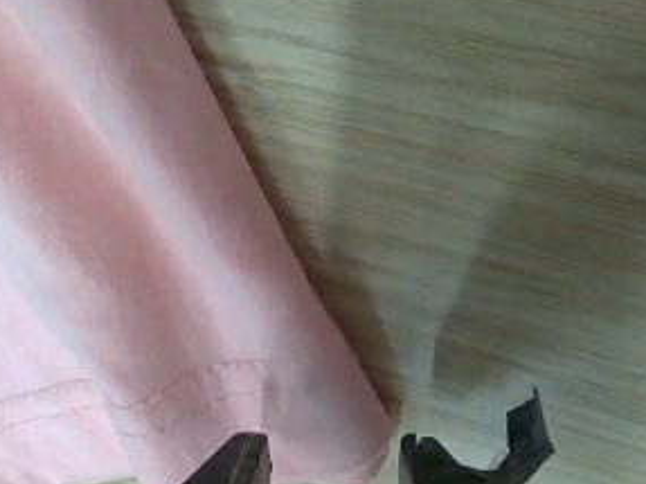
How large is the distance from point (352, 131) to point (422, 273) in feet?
0.081

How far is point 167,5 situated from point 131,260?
4.5 cm

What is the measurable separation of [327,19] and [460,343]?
54mm

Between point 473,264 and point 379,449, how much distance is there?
0.043m

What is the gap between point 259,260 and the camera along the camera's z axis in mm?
139

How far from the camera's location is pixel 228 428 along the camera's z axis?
16.3 cm

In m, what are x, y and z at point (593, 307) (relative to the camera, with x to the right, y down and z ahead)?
(0.039, 0.010, 0.127)

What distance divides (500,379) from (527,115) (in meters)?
0.046

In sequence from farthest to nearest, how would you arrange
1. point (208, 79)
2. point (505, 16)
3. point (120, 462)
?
point (120, 462), point (208, 79), point (505, 16)

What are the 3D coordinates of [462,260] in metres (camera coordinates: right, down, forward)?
(0.021, 0.003, 0.131)

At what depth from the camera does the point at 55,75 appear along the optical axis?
13.6 cm

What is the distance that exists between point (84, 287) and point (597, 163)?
0.089m

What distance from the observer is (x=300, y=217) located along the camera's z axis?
0.453 ft

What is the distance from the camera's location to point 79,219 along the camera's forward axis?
5.91 inches

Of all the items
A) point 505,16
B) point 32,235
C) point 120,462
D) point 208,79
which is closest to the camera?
point 505,16

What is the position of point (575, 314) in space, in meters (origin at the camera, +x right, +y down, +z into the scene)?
(0.037, 0.011, 0.128)

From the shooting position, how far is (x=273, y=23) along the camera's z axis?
12.2 centimetres

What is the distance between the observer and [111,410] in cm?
16.9

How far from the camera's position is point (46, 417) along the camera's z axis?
0.195 m

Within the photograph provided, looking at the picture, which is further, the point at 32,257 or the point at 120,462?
the point at 120,462

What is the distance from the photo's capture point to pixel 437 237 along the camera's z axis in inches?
5.14

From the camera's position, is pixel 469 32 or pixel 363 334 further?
pixel 363 334
